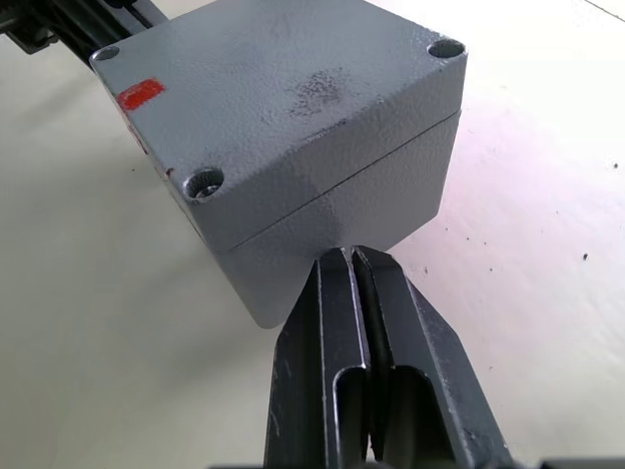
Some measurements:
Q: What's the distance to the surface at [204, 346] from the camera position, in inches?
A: 5.0
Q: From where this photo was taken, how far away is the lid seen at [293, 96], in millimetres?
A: 83
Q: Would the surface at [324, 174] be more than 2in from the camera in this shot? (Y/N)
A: Y
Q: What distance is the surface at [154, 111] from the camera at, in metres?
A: 0.087
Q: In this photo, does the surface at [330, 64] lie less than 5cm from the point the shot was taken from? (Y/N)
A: N
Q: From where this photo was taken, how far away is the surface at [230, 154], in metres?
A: 0.074
